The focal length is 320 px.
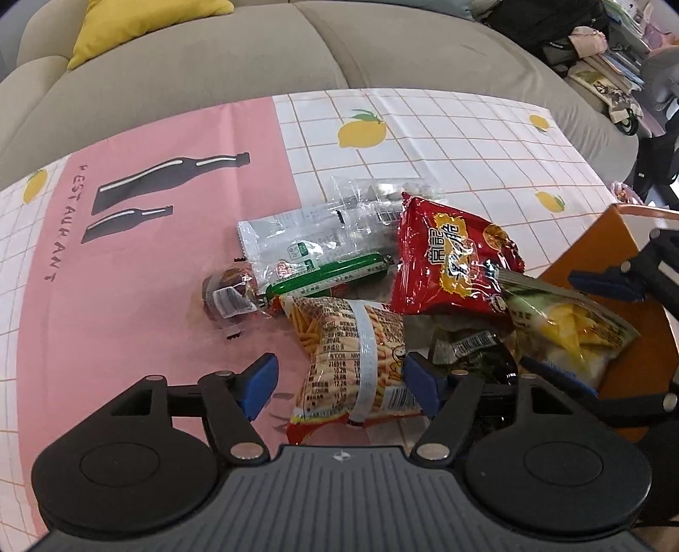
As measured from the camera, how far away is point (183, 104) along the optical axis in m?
0.336

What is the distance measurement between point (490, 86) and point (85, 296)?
2.128 feet

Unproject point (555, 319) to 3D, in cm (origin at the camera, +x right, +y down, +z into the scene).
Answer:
(12.6, 2.1, 15.4)

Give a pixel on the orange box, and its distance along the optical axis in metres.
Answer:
[594,238], 0.161 metres

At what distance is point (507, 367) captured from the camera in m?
0.182

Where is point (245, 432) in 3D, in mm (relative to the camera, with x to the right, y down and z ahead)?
(-23, 35, 67)

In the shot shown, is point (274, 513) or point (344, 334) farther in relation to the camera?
point (344, 334)

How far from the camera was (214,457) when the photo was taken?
0.183 feet

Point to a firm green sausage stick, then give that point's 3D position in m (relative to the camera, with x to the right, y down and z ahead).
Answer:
(327, 276), at (-0.009, -0.004, 0.205)

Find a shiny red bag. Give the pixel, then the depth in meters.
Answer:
(450,263), 0.202 meters

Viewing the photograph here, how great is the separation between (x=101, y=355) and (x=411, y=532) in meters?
0.236

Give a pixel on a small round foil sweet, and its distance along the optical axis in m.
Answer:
[227,291], 0.172 m

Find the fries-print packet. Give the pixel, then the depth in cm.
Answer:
(361, 353), 15.4 cm

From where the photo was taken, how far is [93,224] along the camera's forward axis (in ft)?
0.758

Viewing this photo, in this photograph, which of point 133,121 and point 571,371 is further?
point 133,121

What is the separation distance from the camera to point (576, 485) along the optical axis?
3.9 cm

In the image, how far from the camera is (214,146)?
0.943 feet

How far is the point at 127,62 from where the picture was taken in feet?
1.281

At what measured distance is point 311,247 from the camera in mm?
226

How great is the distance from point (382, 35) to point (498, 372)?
0.622 meters

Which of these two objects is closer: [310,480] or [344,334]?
[310,480]

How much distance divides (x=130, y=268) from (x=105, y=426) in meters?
0.200
